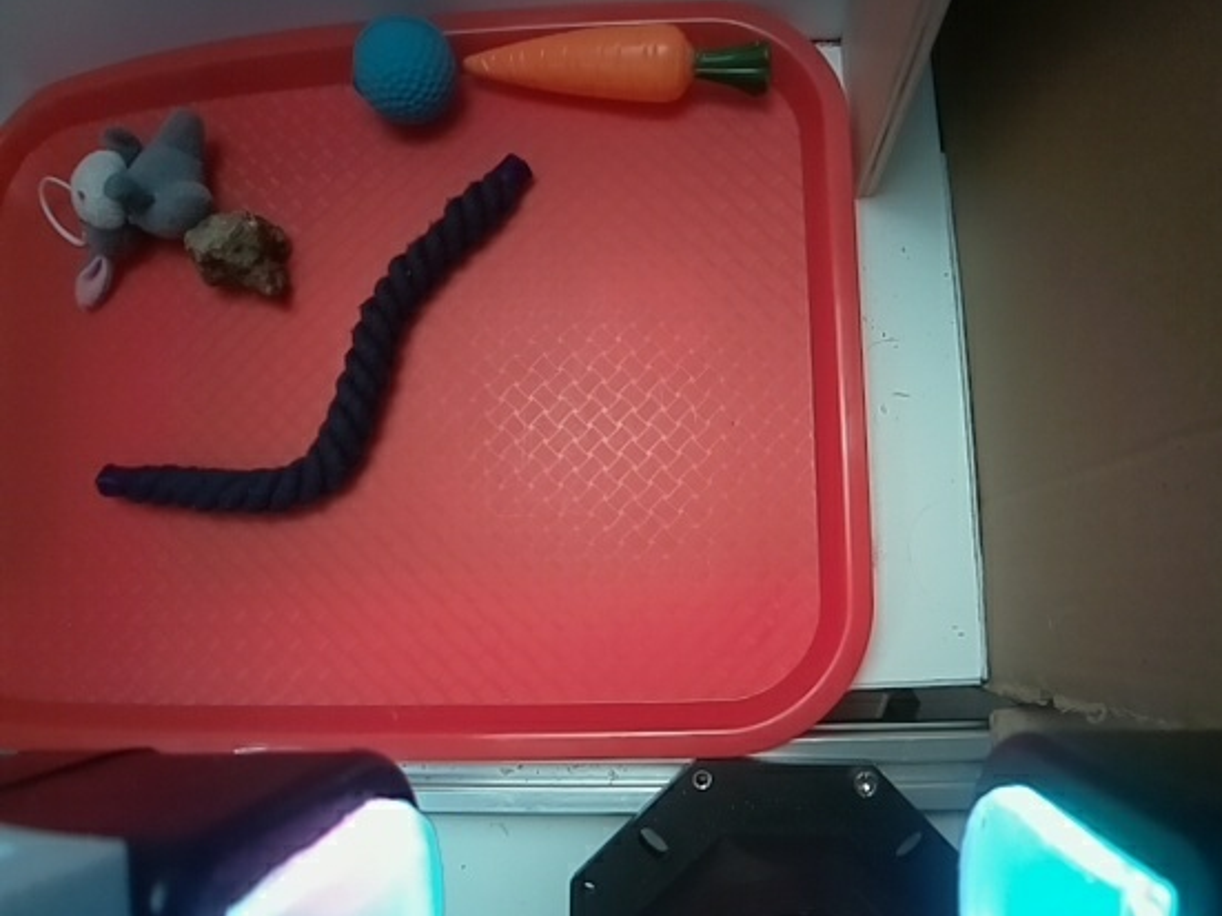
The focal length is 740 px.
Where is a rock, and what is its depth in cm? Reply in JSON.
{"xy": [236, 251], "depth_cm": 27.6}
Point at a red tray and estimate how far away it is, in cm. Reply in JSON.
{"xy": [666, 682], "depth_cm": 28.1}
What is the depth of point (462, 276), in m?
0.30
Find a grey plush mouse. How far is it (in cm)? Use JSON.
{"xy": [138, 187], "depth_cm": 27.8}
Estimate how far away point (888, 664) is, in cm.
28.1
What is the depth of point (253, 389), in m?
0.29
